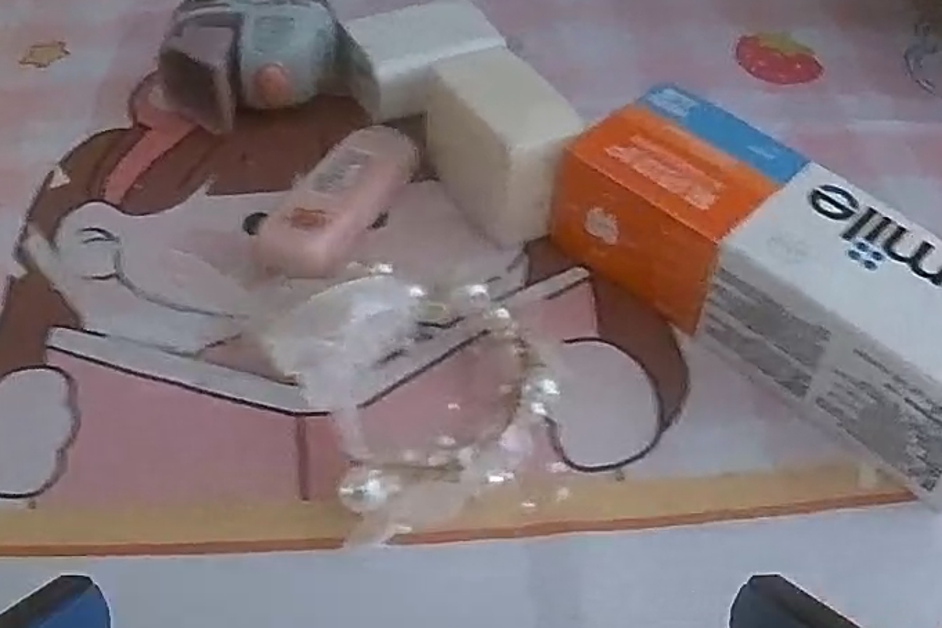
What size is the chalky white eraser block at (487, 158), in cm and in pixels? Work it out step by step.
True size: about 5.3 cm
Edge pixels: (467, 217), (521, 60)
Size in pixels = sqrt((521 - 467)^2 + (217 - 60)^2) = 166 px
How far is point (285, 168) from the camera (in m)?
0.352
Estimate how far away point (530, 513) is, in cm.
25.8
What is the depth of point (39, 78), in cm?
39.5
